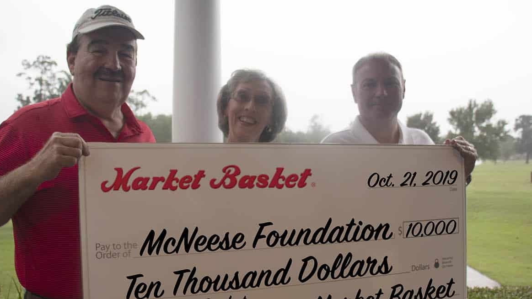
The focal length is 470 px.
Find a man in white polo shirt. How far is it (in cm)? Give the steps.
Position in the image: (385, 108)
Edge pixels: (352, 81), (470, 178)
Apparent size = sqrt((470 - 352)**2 + (178 - 81)**2) = 153 px
Real size ~ 51.2 cm
Distance = focal length * real size / apparent size = 470 * 51.2 / 153 = 157.3 cm
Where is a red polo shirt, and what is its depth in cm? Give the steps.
Position in the image: (52, 196)
Edge pixels: (42, 295), (70, 84)
Apparent size = sqrt((70 - 42)**2 + (295 - 84)**2) = 213 px
Real size ~ 55.6 cm
Distance = focal length * real size / apparent size = 470 * 55.6 / 213 = 122.7 cm
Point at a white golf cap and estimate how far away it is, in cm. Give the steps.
Position in the image: (104, 21)
Edge pixels: (76, 23), (131, 21)
Apparent size = sqrt((131 - 76)**2 + (23 - 21)**2) = 55 px
Real size ~ 14.4 cm
Distance = focal length * real size / apparent size = 470 * 14.4 / 55 = 123.1 cm
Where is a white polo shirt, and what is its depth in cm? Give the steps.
Position in the image: (368, 138)
Edge pixels: (324, 137), (431, 140)
Apparent size = sqrt((431 - 324)**2 + (140 - 137)**2) = 107 px
Real size ~ 36.2 cm
Distance = focal length * real size / apparent size = 470 * 36.2 / 107 = 159.0 cm
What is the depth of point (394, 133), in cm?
160.3
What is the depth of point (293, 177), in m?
1.207
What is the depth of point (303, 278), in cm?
122.0
